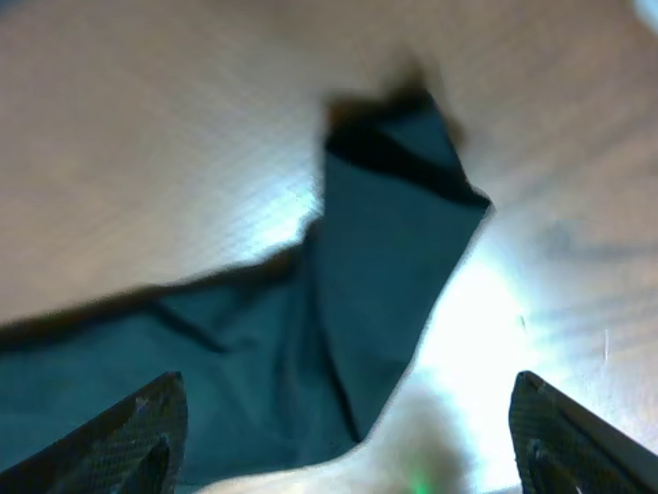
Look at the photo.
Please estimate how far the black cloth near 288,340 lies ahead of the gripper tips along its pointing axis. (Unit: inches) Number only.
4.2
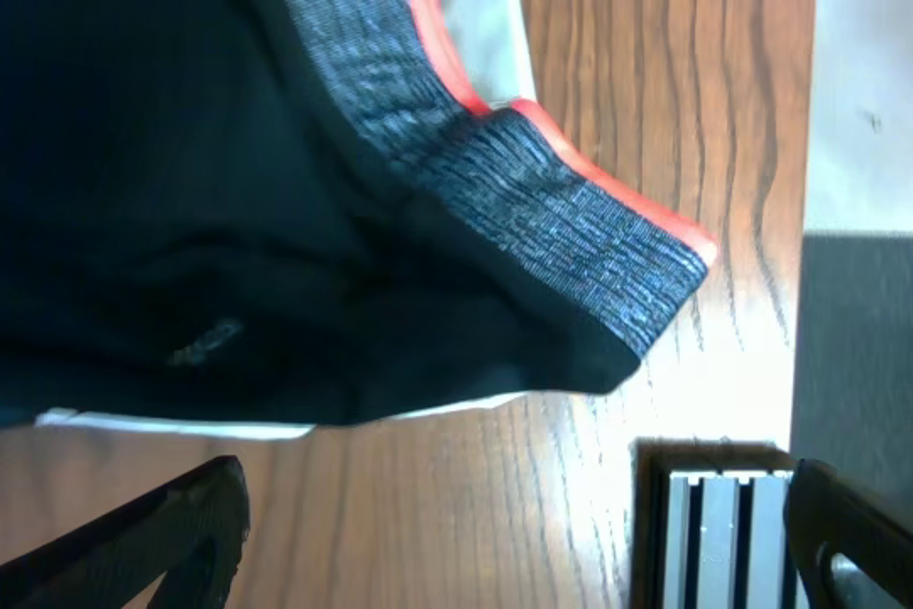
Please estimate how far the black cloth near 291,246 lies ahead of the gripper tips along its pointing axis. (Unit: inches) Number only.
3.8
